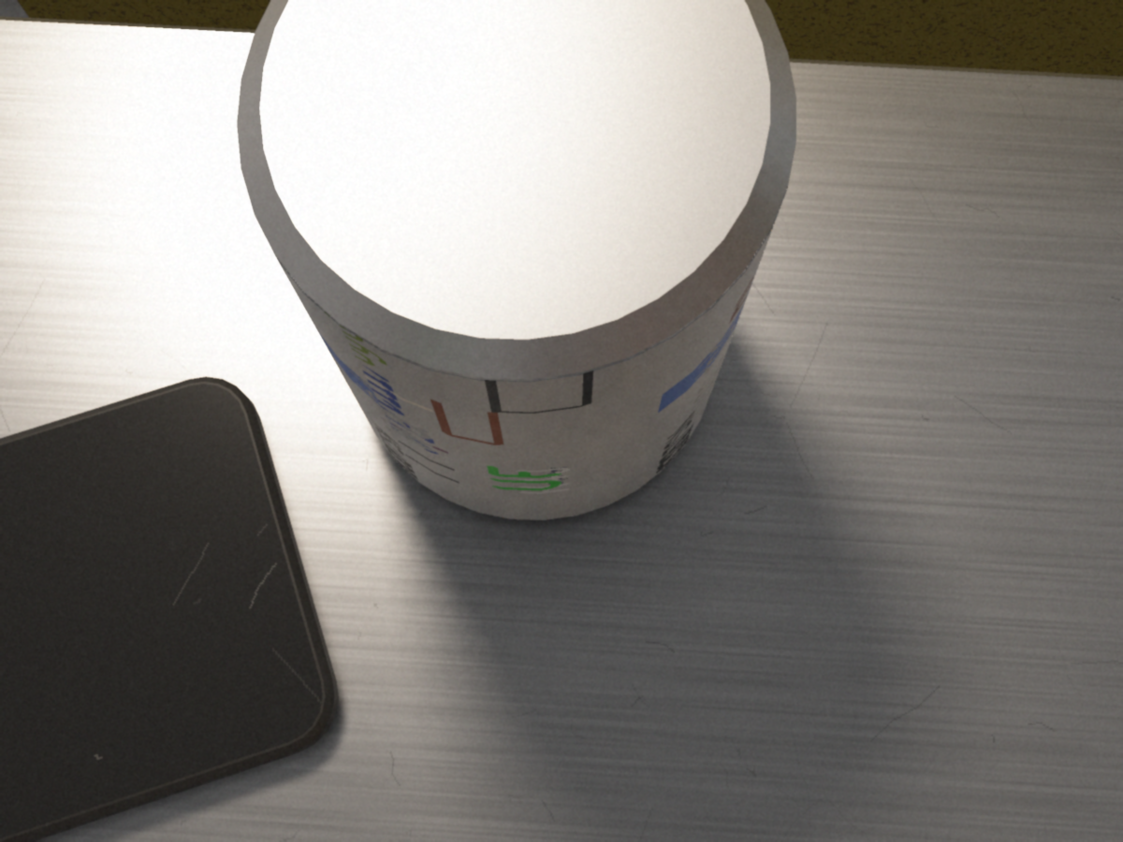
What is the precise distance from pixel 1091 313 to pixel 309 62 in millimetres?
179

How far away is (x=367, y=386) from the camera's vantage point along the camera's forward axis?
21.4cm

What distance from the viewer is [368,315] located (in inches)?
7.05

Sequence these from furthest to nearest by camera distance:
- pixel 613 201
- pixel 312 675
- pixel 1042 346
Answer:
pixel 1042 346 > pixel 312 675 > pixel 613 201

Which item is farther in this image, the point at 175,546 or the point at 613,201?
the point at 175,546

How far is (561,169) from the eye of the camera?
0.182 metres

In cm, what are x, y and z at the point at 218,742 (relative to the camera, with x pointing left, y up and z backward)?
(6.4, -6.0, -26.4)

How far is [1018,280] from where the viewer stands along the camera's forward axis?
294 millimetres

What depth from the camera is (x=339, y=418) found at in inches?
11.33

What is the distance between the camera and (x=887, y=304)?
29.3cm

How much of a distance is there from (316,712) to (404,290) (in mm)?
115

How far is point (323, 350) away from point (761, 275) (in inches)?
3.59

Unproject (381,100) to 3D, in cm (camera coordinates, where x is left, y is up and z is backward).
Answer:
(2.3, 4.1, -18.4)

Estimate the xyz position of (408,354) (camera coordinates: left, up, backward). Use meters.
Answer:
(0.019, 0.008, -0.180)

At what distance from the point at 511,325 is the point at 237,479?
0.117m

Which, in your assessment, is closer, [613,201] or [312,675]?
[613,201]

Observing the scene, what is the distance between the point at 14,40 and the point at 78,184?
3.7cm

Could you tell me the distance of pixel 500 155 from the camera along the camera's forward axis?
182 mm

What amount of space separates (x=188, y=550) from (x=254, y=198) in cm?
10.8

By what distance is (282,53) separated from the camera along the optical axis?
0.186m

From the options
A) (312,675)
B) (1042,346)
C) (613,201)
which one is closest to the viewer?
(613,201)

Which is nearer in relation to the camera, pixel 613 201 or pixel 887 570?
pixel 613 201

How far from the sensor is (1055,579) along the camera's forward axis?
27.9 cm
